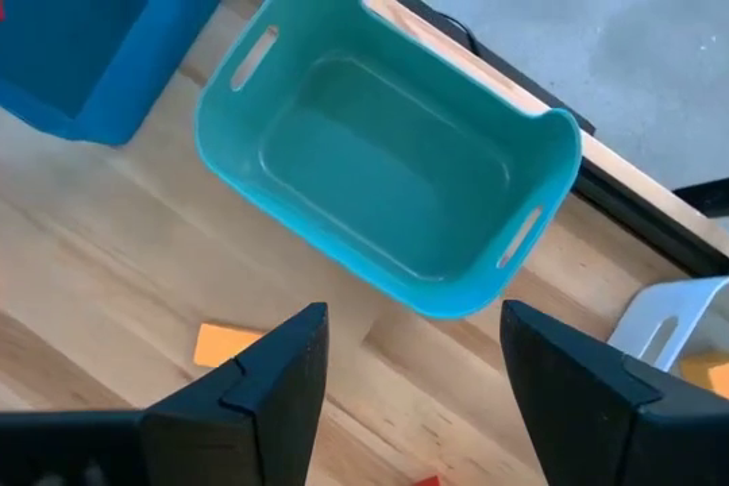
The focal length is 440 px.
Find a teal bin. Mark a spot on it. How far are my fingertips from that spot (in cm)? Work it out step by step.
Where the fingertips would meet: pixel (418, 319), depth ≈ 10.9 cm
Teal bin: pixel (384, 177), depth ≈ 32.9 cm
Forward = object depth - fingertip depth = 32.9 - 10.9 = 22.0 cm
Right of the fingertips ≈ -0.5 cm
Down from the fingertips ≈ -6.9 cm
Total distance = sqrt(forward^2 + right^2 + down^2) = sqrt(22.0^2 + (-0.5)^2 + (-6.9)^2) = 23.1 cm
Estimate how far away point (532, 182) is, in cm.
30.1
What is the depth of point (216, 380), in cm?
6.8
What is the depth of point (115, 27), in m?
0.34
